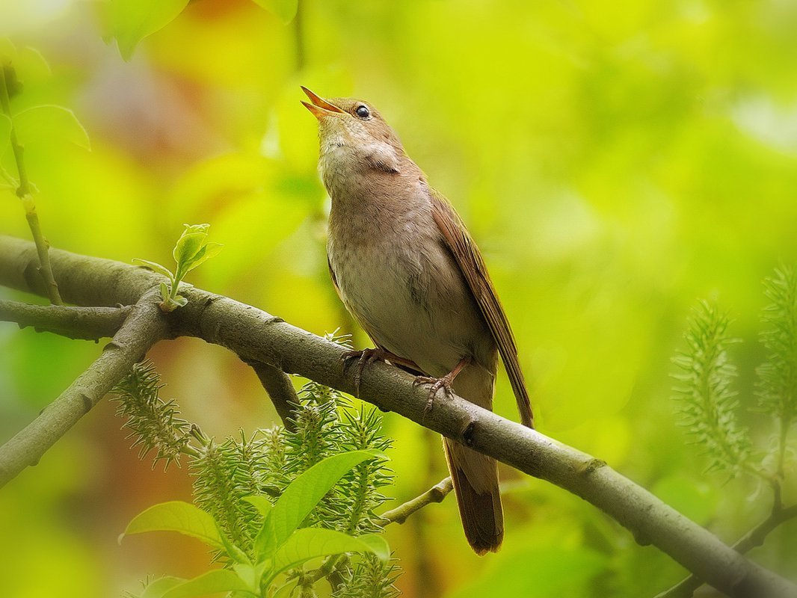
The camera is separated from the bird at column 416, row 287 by 39.9cm.
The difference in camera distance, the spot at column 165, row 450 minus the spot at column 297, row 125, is -9.7cm.
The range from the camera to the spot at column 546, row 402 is 41.4cm.
